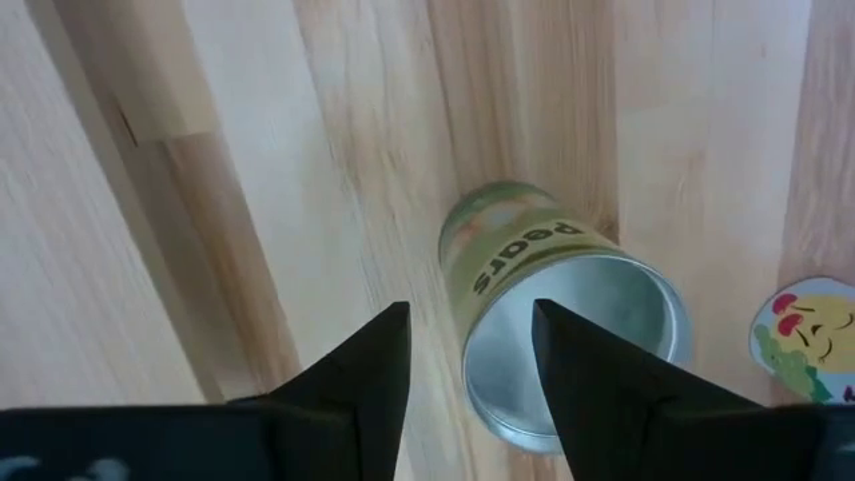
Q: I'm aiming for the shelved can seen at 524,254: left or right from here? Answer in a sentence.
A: With the gripper as reference, the shelved can seen at 524,254 sits to the right.
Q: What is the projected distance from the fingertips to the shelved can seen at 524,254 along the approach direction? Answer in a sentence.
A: Depth-wise, along the approach, the shelved can seen at 524,254 lies in front of the fingers by 21 mm.
